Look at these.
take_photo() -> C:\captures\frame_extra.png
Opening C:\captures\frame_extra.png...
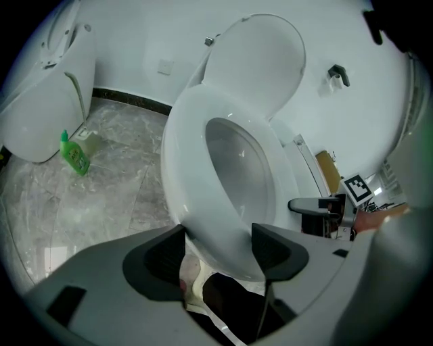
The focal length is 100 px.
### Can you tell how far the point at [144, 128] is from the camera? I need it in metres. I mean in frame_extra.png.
0.552 meters from the camera.

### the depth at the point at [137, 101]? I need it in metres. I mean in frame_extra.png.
0.563 meters.

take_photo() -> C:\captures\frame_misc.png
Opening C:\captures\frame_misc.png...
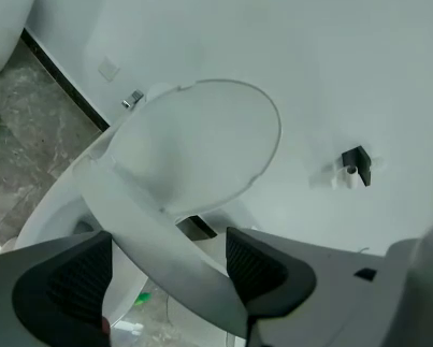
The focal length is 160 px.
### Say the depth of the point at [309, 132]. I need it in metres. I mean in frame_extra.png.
0.772 meters from the camera.

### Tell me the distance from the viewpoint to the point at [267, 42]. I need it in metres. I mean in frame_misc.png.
0.441 meters or so.

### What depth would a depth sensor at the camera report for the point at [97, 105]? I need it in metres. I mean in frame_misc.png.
0.638 meters or so.

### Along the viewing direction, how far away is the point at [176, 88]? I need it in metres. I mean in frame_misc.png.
Roughly 0.288 meters from the viewpoint.

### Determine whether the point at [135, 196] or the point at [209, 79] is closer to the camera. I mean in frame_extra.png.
Going with the point at [209, 79].

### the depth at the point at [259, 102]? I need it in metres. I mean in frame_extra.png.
Depth: 0.343 meters.

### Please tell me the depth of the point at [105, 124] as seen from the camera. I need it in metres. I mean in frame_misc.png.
It's roughly 0.711 meters from the lens.

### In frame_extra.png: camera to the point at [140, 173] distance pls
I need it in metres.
Close to 0.428 meters.

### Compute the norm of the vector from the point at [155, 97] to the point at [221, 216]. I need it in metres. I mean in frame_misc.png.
Roughly 0.960 meters in a straight line.

